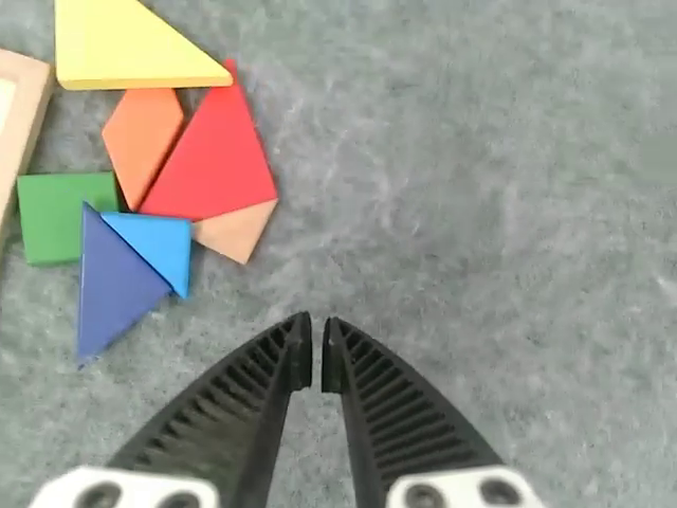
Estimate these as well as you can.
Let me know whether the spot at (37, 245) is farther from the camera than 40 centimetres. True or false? False
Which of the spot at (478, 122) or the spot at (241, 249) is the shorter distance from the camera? The spot at (241, 249)
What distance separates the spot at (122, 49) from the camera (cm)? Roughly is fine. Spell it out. Twenty centimetres
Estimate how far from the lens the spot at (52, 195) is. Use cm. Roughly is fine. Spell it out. Twenty centimetres
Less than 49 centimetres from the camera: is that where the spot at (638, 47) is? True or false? True
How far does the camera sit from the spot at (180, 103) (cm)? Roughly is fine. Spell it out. Twenty-two centimetres
